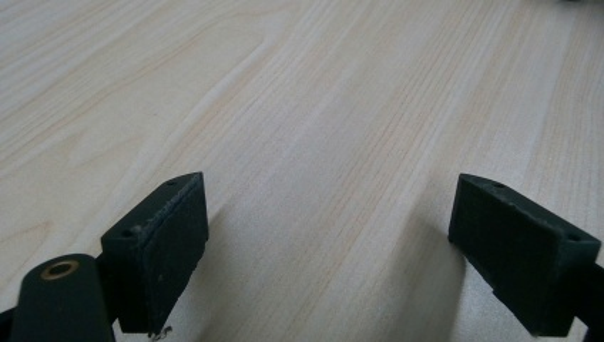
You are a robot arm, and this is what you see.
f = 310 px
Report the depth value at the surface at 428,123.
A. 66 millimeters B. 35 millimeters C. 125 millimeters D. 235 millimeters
C.

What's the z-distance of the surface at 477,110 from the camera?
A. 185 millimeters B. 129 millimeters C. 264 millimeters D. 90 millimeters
B.

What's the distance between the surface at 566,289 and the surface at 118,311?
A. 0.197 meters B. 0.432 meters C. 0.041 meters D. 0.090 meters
D.

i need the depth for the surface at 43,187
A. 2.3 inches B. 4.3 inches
B.

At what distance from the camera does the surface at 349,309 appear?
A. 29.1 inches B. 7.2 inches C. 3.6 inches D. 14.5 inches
C.

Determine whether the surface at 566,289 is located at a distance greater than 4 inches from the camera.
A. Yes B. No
B.

